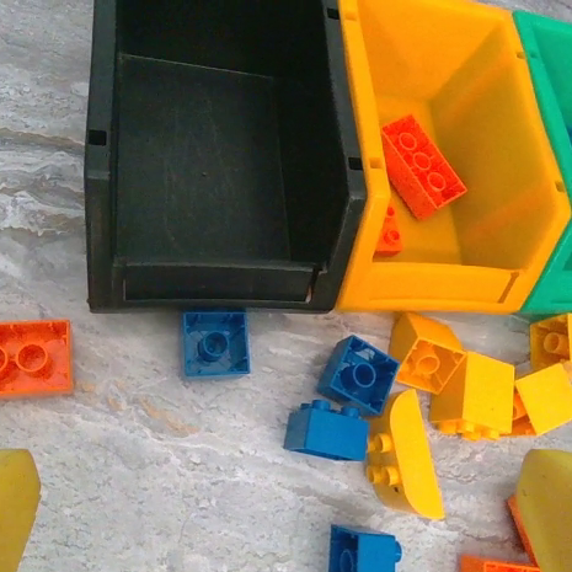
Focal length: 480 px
<question>Tell me: right or left, which direction moves the gripper away from the blue lego at (358, 375)?</question>
<answer>left</answer>
<question>Is the small blue brick at (364, 554) left of the robot's gripper in this frame?</question>
<answer>no</answer>
<question>In the image, to move the small blue brick at (364, 554) to the blue lego at (358, 375), is the direction down or up?</question>
<answer>up</answer>
<question>Along the gripper's pointing axis, does a displacement of 4 cm bring the fingertips beyond the plane level with the small blue brick at (364, 554)?</question>
<answer>no</answer>
